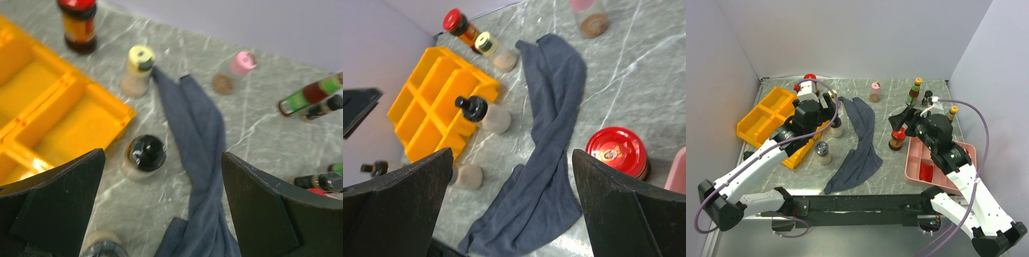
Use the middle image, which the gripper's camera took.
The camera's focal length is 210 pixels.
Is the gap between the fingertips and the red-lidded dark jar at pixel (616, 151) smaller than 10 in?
Yes
